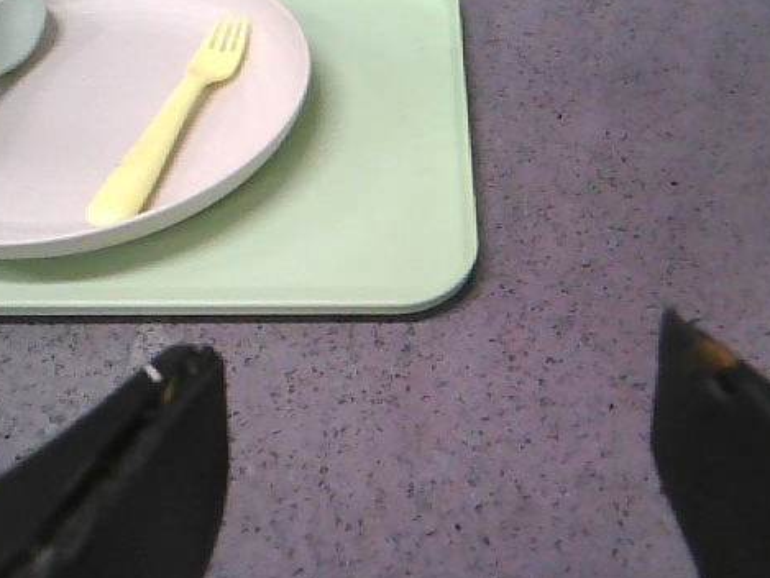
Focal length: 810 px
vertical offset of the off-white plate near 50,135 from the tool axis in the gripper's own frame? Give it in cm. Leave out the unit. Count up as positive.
-5.3
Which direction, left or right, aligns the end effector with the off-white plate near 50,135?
left
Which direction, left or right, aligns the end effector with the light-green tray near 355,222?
left
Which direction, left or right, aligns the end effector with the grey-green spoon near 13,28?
left
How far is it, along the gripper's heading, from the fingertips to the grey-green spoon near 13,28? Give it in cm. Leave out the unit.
36.2
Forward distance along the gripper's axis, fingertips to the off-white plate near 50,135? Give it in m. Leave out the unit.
0.288
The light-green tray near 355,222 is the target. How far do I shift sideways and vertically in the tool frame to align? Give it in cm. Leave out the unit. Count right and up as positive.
(-3.3, -7.7)
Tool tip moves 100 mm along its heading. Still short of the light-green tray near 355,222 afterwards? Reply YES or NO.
YES.
